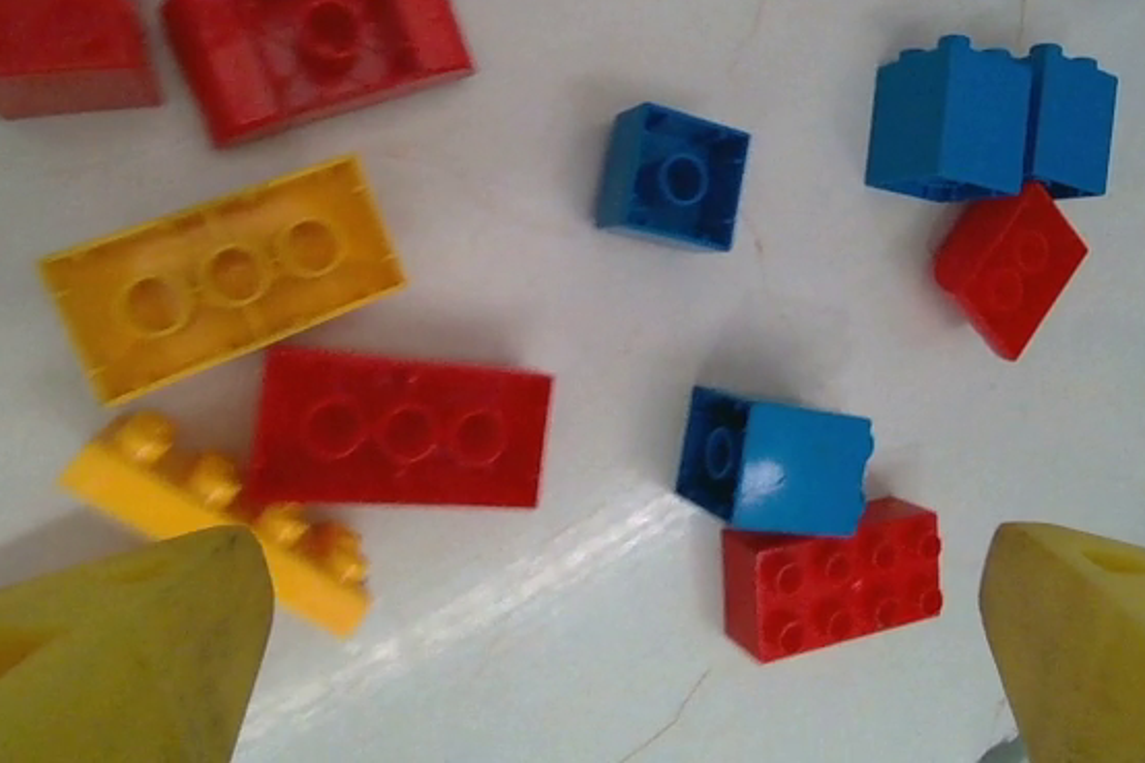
**Question:** Measured side to side, is the yellow lego at x=193, y=288 larger than 1.3 cm?
**Answer:** yes

**Question:** How far is the red lego at x=800, y=592 located from the yellow lego at x=193, y=288?
**Answer:** 16.9 cm

**Question:** What depth would a depth sensor at the camera report for the red lego at x=800, y=592?
**Answer:** 21.8 cm

